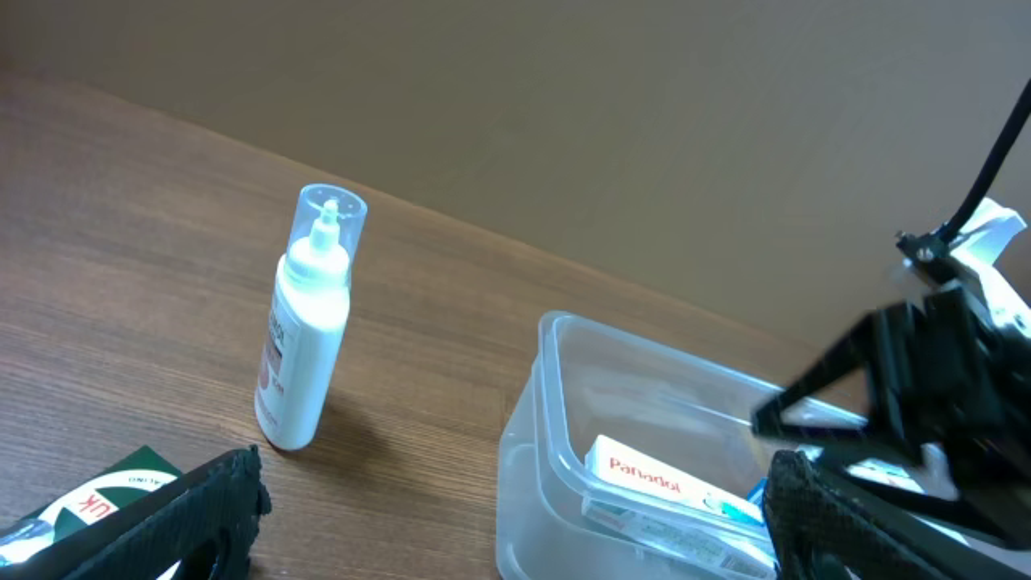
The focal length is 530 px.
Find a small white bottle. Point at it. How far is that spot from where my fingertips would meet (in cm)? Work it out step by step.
Where the fingertips would meet: at (512, 476), depth ≈ 9.5 cm
Small white bottle: at (313, 271), depth ≈ 23.6 cm
Ahead = object depth − fingertip depth = 23.6 − 9.5 = 14.1 cm
Right of the fingertips ≈ -9.1 cm
Down from the fingertips ≈ -4.3 cm
Total distance = √(ahead² + right² + down²) = √(14.1² + (-9.1)² + (-4.3)²) = 17.3 cm
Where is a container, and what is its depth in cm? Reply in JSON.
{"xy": [617, 387], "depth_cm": 34.5}
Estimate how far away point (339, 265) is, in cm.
24.1
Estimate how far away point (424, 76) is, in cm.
53.0
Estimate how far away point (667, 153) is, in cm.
57.8
